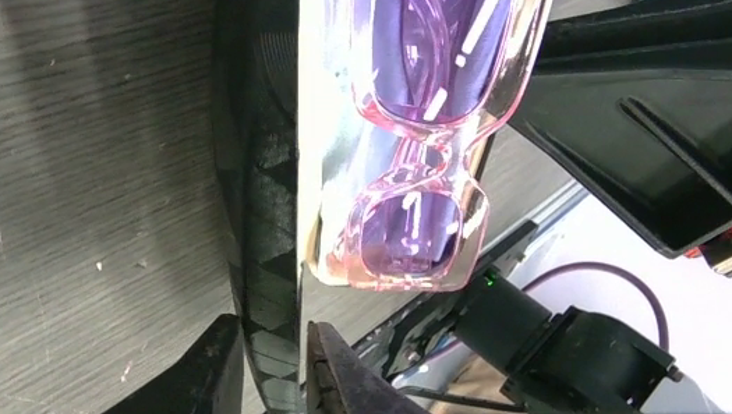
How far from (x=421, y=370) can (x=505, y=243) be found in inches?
5.07

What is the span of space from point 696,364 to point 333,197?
0.682 m

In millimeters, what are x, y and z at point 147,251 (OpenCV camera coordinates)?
(-62, 12, 163)

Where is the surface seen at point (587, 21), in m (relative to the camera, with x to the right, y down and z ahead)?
(0.062, -0.052, 0.185)

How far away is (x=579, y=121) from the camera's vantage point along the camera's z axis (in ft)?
0.602

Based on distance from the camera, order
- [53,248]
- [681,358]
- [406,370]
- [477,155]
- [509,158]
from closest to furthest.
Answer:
[53,248] < [477,155] < [509,158] < [406,370] < [681,358]

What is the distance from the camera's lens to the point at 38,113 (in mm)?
112

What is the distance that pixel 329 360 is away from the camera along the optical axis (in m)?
0.107

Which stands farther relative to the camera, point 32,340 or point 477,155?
point 477,155

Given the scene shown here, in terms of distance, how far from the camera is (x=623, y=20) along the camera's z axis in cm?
18.4

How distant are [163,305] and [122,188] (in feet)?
0.186

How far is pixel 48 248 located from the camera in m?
0.133

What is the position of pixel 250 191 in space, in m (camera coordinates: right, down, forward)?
(-0.025, -0.003, 0.127)

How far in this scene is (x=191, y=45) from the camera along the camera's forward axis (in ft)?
0.442

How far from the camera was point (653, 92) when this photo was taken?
0.177 meters

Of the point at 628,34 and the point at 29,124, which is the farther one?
the point at 628,34

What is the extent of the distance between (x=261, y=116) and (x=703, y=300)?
2.318 feet

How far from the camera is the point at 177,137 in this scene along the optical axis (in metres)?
0.147

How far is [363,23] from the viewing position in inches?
5.70

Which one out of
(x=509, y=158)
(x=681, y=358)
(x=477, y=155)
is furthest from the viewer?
(x=681, y=358)

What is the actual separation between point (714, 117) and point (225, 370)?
0.503 ft

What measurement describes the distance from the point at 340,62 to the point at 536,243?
0.530m

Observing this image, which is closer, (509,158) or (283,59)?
(283,59)
